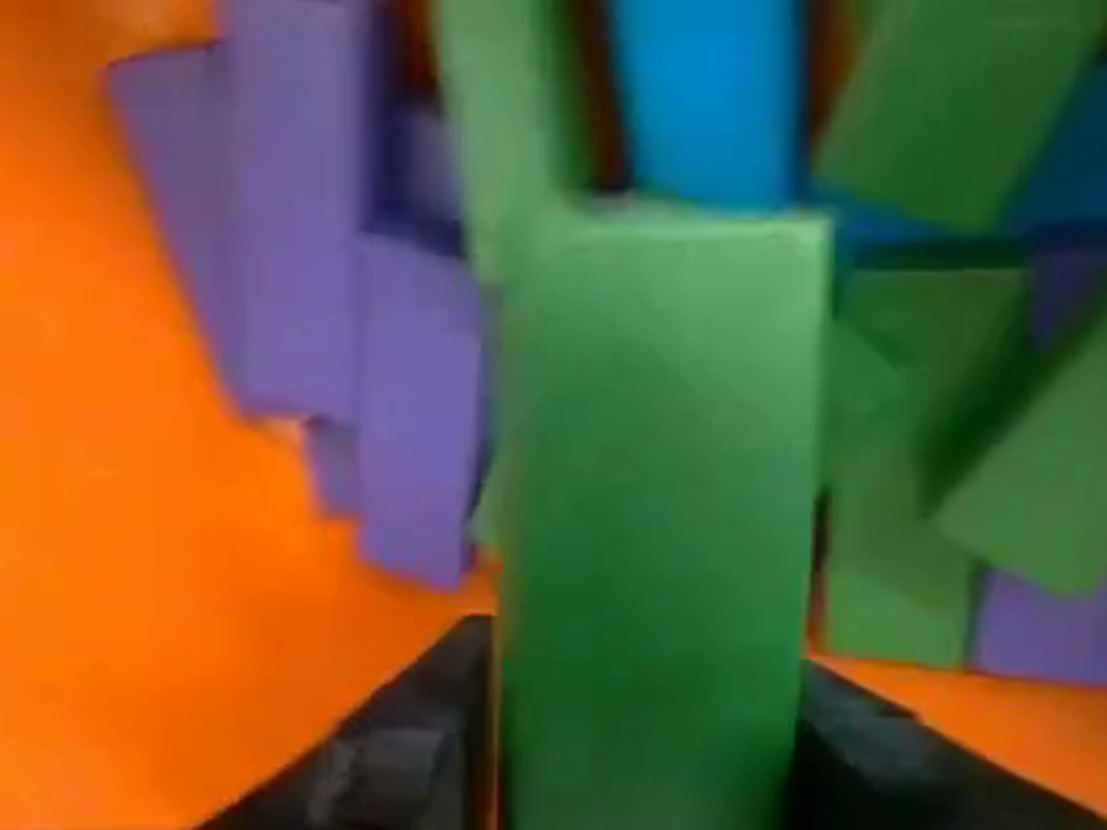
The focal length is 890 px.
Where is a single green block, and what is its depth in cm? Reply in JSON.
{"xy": [660, 553], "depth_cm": 7.4}
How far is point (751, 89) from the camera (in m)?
0.115
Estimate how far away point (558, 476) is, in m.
0.072
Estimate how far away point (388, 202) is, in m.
0.151
